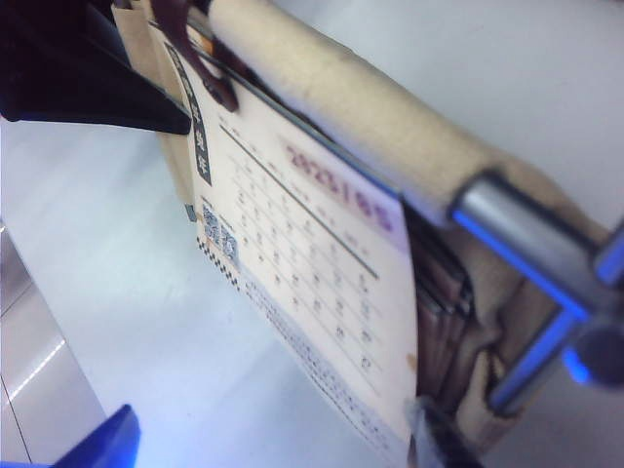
Input: What's the distance from my viewpoint to pixel column 437, row 171, in mm?
Output: Estimated at 83 millimetres.
Input: How far back is pixel column 432, row 106 relative to pixel column 301, row 73, as seen by the camera, in mm?
Output: Pixel column 432, row 106 is farther by 143 millimetres.
Input: How much distance separates the camera from pixel column 592, row 175, in mm?
Output: It's about 198 millimetres away.
Input: How far away does pixel column 450, row 108 sit from the point where this was shot, in mm?
Output: Somewhere near 237 millimetres.
Input: Who's closer to the camera, pixel column 339, row 120 or pixel column 172, row 110?
Output: Pixel column 339, row 120 is nearer the lens.
